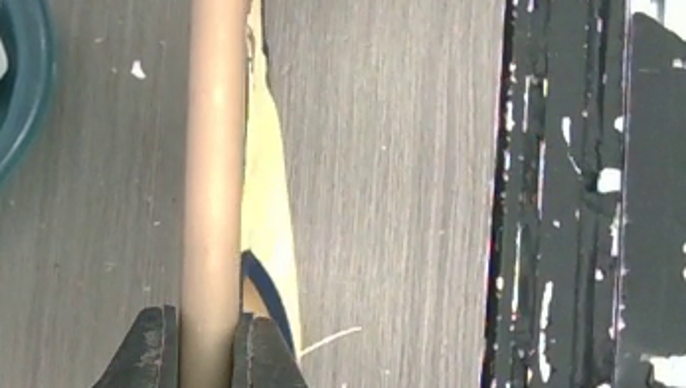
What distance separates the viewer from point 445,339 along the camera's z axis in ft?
1.463

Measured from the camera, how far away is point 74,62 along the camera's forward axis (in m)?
0.449

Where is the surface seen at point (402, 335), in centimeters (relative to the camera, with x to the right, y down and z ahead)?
(2.9, 7.3, 44.4)

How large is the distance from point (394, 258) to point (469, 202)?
0.159 ft

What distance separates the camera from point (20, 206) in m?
0.435

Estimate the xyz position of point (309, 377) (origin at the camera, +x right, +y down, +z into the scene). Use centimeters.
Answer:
(-1.8, 9.4, 43.7)

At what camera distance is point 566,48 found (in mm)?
473

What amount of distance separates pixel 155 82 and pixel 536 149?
20.3 centimetres

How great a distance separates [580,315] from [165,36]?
0.852ft

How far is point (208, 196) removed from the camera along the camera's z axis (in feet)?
0.451

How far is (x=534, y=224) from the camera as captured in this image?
459 mm

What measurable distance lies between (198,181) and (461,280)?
327 millimetres

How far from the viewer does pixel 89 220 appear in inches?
17.23

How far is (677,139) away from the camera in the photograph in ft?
1.534

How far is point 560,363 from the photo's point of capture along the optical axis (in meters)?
0.447

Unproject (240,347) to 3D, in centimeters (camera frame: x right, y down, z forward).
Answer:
(-1.5, 2.2, 12.2)

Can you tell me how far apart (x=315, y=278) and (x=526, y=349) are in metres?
0.112

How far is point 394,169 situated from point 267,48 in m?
0.092
